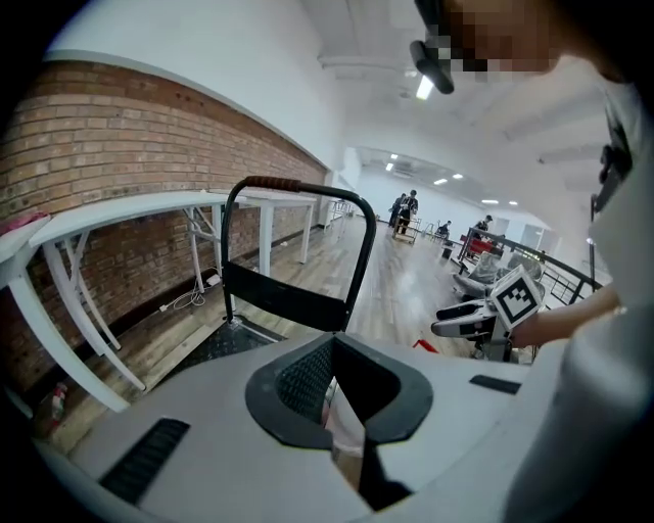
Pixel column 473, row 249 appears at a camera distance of 3.20 meters.
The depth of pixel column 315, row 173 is 2.74 meters.
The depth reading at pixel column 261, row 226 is 0.93 meters.
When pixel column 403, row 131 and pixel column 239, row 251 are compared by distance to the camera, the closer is pixel column 239, row 251.
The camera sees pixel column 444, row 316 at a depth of 0.29 meters.
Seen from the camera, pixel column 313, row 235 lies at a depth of 3.04 meters.
